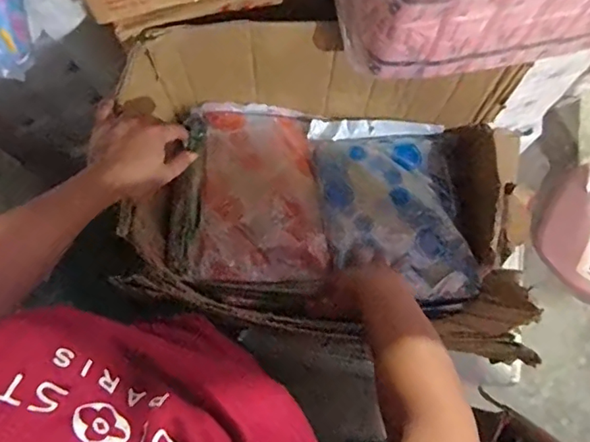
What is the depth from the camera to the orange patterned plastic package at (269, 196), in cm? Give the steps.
Edge pixels: (260, 115), (260, 281)
True size parallel to the image plane ≈ 24.5 cm
Size in the image = 281 - 115 = 166 px
Focal length ≈ 520 px
Depth = focal length * true size / size in the image = 520 * 24.5 / 166 = 76.7 cm
